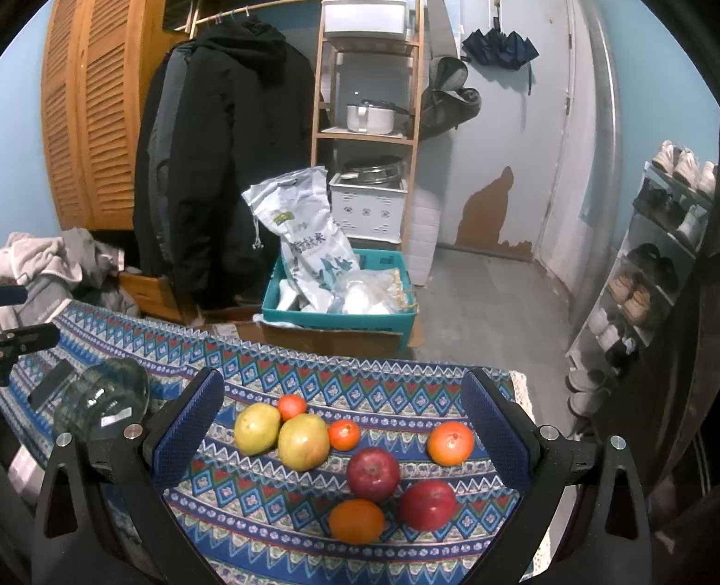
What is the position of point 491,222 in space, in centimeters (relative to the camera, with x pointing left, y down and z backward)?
(-79.6, -42.0, -156.8)

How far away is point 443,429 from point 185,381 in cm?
40.2

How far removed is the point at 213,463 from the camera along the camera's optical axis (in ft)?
1.010

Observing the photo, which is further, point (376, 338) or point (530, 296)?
point (530, 296)

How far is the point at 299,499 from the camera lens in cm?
29.6

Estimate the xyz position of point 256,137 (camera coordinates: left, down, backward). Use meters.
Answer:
(0.247, -0.379, -0.594)

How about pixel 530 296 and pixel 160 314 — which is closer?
pixel 160 314

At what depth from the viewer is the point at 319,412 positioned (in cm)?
41.0

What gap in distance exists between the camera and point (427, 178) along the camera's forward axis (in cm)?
103.6

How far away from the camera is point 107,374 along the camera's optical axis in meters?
0.366

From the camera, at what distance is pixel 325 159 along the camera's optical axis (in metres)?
0.939

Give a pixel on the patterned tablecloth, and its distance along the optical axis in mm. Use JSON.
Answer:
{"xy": [308, 371], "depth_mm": 449}

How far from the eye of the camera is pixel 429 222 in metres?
1.137

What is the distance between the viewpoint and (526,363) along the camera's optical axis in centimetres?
97.1

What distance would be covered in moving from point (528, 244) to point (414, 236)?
968 millimetres

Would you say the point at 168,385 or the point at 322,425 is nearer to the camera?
the point at 322,425

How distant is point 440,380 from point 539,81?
1.670 meters

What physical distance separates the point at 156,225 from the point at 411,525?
0.864 metres
